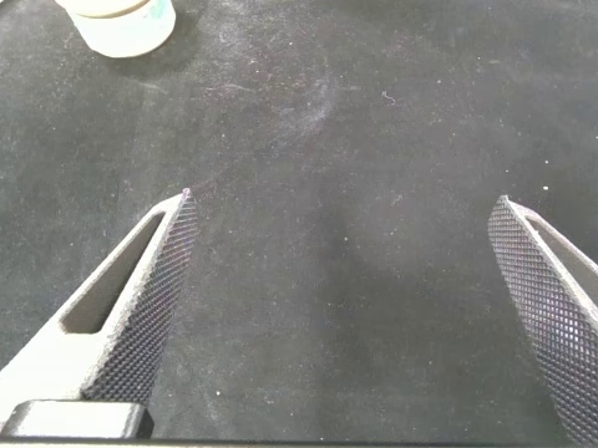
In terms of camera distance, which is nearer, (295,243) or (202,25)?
(295,243)

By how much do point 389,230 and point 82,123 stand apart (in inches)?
7.48

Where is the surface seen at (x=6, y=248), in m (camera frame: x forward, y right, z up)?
(0.215, -0.153, -0.013)

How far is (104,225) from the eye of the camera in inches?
8.59

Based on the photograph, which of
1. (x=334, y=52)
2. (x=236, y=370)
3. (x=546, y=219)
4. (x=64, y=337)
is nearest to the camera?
(x=64, y=337)

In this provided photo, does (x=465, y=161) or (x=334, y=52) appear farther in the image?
(x=334, y=52)

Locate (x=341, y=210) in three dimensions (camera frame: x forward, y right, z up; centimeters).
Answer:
(21.6, 2.3, 0.7)

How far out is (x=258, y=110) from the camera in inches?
9.61

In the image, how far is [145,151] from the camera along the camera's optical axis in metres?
0.236

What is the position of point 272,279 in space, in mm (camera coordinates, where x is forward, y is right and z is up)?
(203, -13, -28)

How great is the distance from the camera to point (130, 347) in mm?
87

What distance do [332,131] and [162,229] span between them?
0.495 ft

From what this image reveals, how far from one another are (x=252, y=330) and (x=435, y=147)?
0.467ft

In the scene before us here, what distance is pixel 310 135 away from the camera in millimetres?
236

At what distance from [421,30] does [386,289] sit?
17.7cm

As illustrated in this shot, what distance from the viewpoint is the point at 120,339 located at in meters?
0.083

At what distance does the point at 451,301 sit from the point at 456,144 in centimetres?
9.2

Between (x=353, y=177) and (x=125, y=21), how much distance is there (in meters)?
0.160

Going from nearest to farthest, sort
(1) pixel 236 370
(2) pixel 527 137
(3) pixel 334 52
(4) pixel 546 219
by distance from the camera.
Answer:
(1) pixel 236 370 < (4) pixel 546 219 < (2) pixel 527 137 < (3) pixel 334 52

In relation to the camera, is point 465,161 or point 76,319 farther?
point 465,161

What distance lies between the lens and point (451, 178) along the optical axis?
22.1 cm

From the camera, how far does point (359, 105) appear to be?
0.243 meters

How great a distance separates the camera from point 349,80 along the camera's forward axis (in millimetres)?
250
